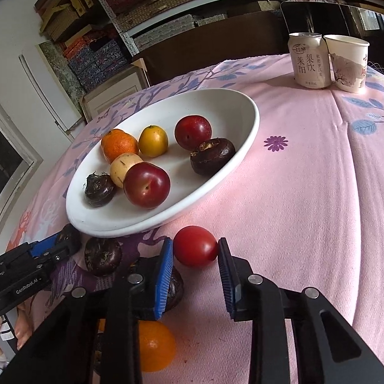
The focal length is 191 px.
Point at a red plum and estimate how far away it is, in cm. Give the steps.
Position in the image: (195, 248)
Endpoints: (195, 225), (195, 268)
Size in pixels = 268 − 225 = 43 px
Actual size ≈ 2.9 cm
Distance from the camera = focal length × actual size / size in pixels = 191 × 2.9 / 43 = 12.9 cm
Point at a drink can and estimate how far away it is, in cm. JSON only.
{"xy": [309, 62], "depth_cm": 19.0}
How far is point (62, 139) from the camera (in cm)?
115.5
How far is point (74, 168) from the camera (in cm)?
36.1
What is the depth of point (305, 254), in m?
0.106
